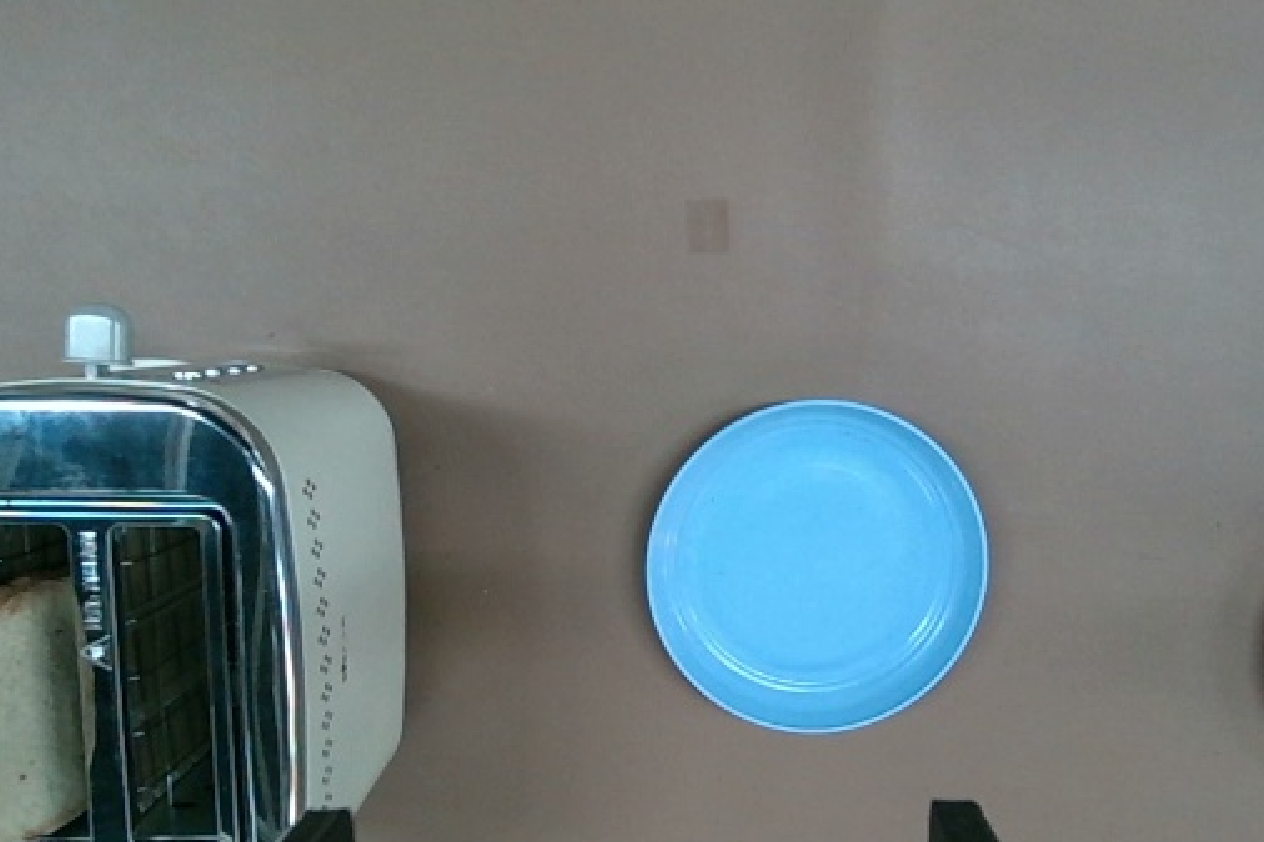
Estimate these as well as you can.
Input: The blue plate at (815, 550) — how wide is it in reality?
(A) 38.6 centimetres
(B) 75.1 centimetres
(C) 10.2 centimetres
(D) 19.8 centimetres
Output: D
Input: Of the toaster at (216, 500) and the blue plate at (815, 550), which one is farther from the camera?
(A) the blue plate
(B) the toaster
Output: A
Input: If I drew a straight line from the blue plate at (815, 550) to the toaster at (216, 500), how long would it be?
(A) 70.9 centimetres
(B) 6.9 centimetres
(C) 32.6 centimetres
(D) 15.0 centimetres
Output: C
